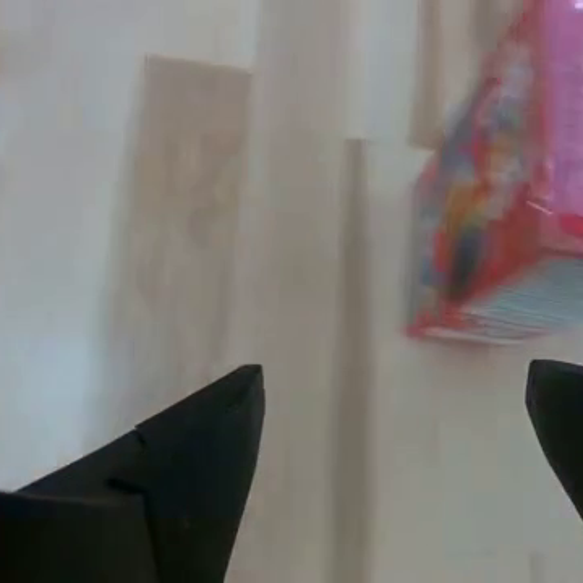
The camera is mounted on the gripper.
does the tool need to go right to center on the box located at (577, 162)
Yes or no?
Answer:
Yes
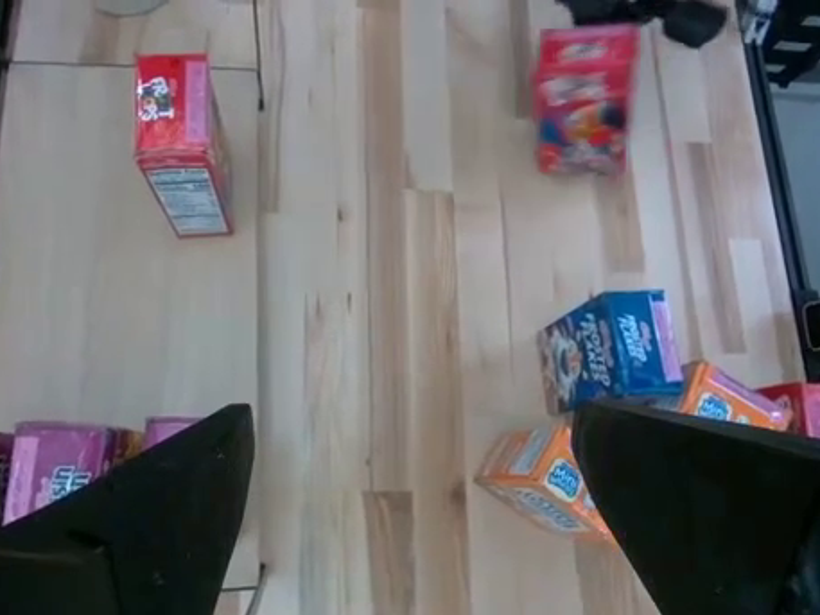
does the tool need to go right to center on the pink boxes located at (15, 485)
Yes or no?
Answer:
No
